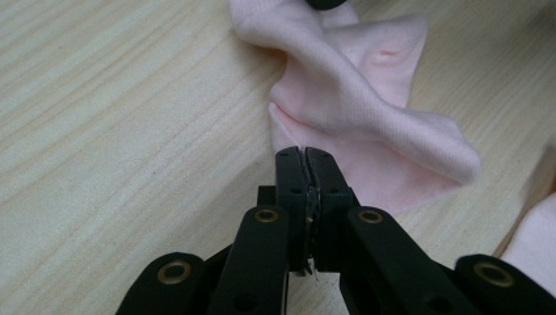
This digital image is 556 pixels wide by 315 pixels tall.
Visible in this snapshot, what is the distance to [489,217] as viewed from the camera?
117mm

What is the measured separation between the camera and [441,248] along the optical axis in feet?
0.368

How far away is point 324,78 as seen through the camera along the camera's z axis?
103 mm

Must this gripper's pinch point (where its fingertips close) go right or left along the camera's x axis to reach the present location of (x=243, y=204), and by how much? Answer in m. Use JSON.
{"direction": "left", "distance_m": 0.023}

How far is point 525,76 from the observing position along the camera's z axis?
0.446 ft

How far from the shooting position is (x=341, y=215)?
70mm

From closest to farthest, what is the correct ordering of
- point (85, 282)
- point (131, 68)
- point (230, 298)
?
point (230, 298) < point (85, 282) < point (131, 68)

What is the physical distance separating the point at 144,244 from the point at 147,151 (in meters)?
0.035

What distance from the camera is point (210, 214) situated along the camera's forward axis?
10.8 cm

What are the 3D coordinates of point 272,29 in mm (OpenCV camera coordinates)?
(-2, -47, 104)

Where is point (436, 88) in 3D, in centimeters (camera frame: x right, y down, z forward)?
(7.2, -3.2, 13.0)

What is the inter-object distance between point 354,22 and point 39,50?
134mm

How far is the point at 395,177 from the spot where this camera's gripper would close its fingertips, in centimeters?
3.9

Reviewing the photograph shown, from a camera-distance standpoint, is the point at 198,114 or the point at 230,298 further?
the point at 198,114

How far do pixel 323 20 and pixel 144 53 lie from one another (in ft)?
0.256

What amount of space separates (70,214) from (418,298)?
11.5 cm

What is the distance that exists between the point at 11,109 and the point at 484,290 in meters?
0.159

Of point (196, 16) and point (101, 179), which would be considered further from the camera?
point (196, 16)

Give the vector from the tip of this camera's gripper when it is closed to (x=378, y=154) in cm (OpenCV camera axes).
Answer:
(3.2, -0.9, 0.5)

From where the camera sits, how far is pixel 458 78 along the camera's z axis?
13.2 centimetres

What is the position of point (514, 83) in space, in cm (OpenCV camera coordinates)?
(11.3, -3.5, 13.4)

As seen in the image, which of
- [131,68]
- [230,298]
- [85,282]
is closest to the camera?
[230,298]

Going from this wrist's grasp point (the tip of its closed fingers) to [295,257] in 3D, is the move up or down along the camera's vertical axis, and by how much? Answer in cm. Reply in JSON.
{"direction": "down", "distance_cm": 1.9}

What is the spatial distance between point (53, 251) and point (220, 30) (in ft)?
0.358

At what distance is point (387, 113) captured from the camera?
9.5 centimetres

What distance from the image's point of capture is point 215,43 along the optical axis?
0.126 m
